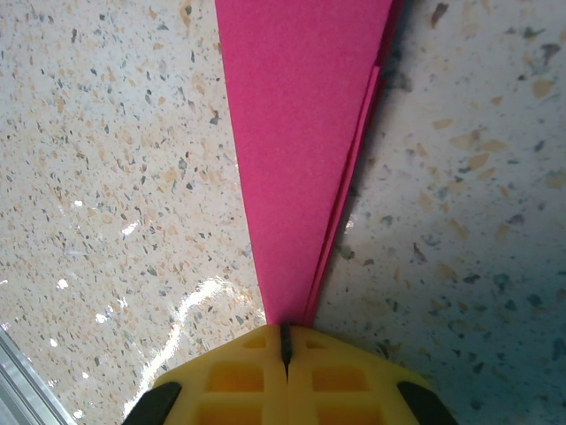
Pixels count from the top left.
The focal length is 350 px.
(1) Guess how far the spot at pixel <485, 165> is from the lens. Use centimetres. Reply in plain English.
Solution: The depth is 6.0 cm.
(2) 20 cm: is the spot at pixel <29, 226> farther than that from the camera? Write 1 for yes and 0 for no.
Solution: 0
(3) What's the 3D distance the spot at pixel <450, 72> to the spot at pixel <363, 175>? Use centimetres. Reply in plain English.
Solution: Approximately 2.4 cm.
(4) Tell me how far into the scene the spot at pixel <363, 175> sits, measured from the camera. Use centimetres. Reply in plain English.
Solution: Estimated at 7.2 cm.
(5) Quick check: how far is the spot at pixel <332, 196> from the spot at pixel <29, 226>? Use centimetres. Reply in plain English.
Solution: roughly 14.9 cm
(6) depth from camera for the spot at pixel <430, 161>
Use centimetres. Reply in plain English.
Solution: The camera is 6.5 cm from the spot at pixel <430, 161>.
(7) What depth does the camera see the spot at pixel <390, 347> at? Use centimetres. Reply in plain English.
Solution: Somewhere near 7.9 cm.
